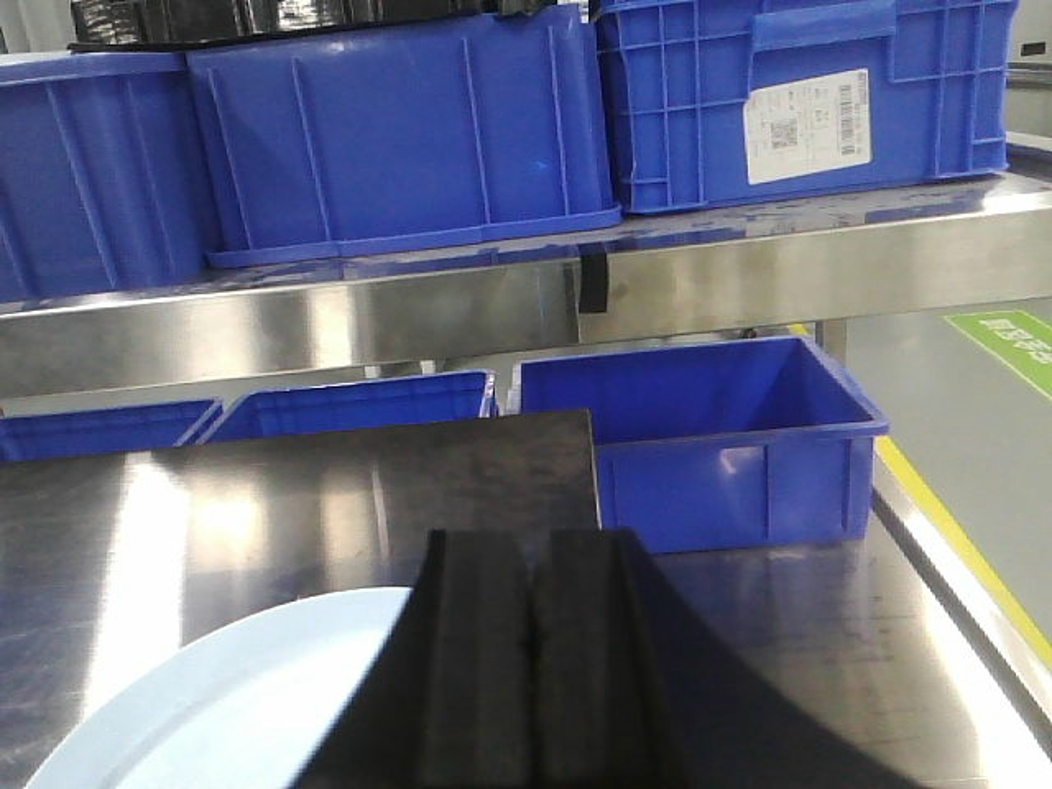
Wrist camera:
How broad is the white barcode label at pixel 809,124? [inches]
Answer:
3.9 inches
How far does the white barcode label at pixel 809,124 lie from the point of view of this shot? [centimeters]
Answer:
65.6 centimeters
